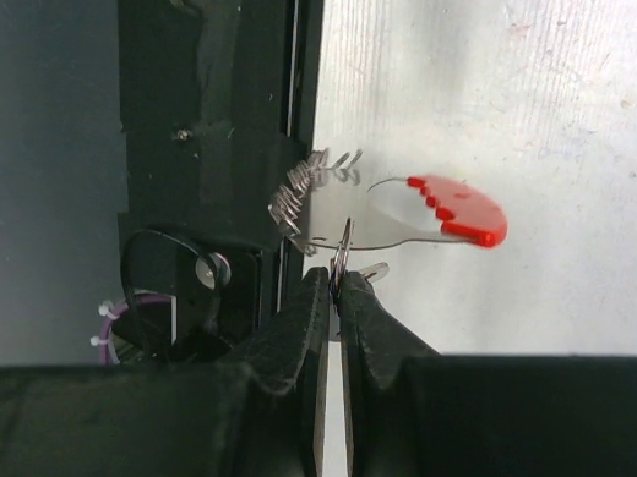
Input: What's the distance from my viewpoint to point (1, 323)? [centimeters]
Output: 48.0
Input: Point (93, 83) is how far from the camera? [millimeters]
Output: 378
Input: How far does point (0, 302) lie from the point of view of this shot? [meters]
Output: 0.473
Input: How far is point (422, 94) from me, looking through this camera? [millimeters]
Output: 308
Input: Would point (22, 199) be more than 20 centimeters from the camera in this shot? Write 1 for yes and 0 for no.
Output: 1
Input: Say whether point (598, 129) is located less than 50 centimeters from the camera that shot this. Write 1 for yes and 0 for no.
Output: 1
